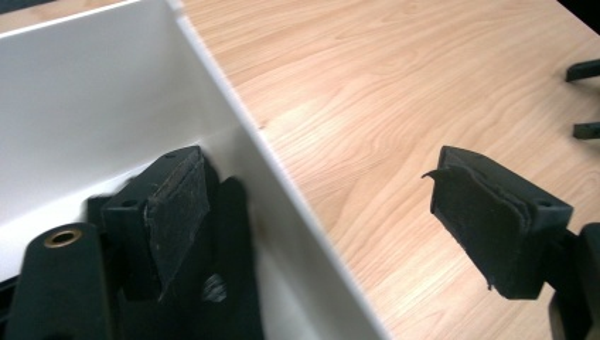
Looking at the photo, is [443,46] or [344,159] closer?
[344,159]

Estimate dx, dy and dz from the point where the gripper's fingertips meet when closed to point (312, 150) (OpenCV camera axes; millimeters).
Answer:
(2, -25, 191)

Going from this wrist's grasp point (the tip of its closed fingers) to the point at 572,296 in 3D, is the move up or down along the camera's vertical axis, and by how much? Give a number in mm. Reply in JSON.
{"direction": "down", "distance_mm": 19}

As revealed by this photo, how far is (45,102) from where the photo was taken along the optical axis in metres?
0.18

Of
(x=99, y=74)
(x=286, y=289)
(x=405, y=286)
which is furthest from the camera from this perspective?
(x=405, y=286)

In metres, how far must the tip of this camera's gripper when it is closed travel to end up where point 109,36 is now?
0.15

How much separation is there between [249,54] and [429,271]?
0.29 m

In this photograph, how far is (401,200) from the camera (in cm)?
29.5

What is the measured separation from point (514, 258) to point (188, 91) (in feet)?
0.70

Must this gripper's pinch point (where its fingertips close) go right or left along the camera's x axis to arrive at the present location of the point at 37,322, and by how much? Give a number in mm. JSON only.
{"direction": "left", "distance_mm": 52}

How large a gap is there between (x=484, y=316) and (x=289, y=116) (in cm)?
25.4

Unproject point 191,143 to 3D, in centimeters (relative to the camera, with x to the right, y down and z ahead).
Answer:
(-9.6, -2.3, 27.5)

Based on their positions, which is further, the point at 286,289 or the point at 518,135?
the point at 518,135

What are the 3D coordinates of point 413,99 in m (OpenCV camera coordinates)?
(0.133, -0.080, 0.352)

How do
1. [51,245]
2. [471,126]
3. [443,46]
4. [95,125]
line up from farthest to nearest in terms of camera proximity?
1. [443,46]
2. [471,126]
3. [95,125]
4. [51,245]

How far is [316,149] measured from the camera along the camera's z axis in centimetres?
30.4

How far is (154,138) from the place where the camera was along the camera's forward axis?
0.813 feet

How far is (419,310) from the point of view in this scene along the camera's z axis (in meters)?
0.26

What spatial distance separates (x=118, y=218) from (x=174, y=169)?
0.02 m

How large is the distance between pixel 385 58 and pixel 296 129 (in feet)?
0.52

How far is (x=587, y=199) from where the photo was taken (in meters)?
0.33

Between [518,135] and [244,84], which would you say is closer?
[244,84]

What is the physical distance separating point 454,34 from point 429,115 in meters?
0.16

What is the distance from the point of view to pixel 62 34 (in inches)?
5.98

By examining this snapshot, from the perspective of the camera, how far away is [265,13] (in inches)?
14.71

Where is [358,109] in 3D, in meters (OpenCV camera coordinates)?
(0.065, -0.065, 0.333)

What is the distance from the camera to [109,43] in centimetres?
16.7
